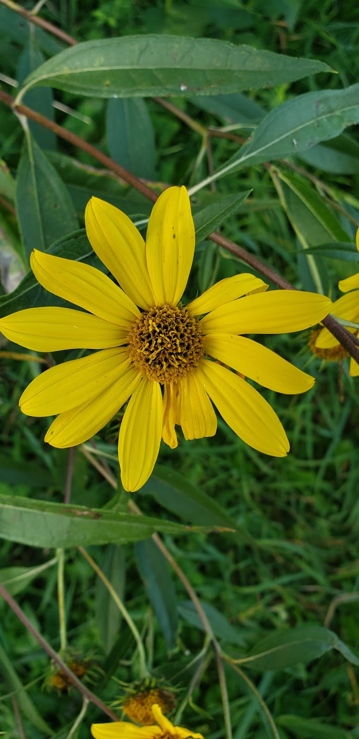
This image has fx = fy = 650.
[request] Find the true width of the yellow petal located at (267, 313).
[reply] 0.9 centimetres
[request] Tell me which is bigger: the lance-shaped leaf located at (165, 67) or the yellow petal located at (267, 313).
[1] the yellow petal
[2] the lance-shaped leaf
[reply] [2]
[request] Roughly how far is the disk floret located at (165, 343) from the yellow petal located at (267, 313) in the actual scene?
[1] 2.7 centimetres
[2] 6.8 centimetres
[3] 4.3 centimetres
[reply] [1]
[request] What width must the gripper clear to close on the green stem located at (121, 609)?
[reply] 0.2 centimetres
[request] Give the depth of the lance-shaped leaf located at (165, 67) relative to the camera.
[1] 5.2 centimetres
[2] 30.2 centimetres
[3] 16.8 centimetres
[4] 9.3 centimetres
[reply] [3]
